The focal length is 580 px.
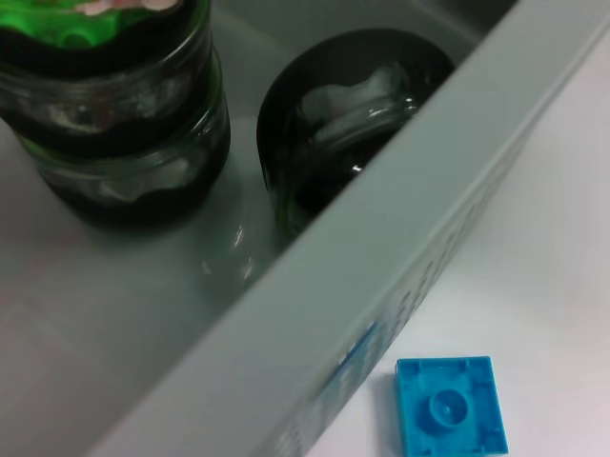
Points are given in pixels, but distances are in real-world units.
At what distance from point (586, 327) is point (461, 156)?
181 millimetres

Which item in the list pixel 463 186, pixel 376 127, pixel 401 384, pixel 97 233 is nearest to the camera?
pixel 463 186

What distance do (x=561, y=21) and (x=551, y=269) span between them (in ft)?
0.566

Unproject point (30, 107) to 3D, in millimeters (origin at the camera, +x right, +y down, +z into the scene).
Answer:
(-75, -35, 164)

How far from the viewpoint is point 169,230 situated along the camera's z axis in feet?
0.762

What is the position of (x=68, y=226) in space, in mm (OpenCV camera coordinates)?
(-92, -3, 234)

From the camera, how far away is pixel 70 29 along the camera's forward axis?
0.454 ft

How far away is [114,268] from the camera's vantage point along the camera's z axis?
22.5cm

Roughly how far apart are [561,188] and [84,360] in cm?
19.8

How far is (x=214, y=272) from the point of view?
22.4cm

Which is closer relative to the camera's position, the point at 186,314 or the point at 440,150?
the point at 440,150

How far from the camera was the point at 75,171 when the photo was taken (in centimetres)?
18.9

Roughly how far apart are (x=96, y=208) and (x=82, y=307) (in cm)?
3.9

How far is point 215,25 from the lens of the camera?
28.3 cm

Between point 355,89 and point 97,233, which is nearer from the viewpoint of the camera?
point 355,89

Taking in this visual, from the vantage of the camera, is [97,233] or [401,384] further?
[97,233]

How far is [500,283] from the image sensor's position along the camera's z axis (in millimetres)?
223

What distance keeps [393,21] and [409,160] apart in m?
0.242

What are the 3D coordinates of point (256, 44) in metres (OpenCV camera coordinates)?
(-0.020, -0.090, 0.277)

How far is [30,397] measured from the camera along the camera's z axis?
203 mm

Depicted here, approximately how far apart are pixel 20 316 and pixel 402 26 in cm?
21.1

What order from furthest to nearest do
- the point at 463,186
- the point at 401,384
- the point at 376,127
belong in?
1. the point at 401,384
2. the point at 376,127
3. the point at 463,186

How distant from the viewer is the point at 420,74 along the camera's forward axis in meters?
0.178
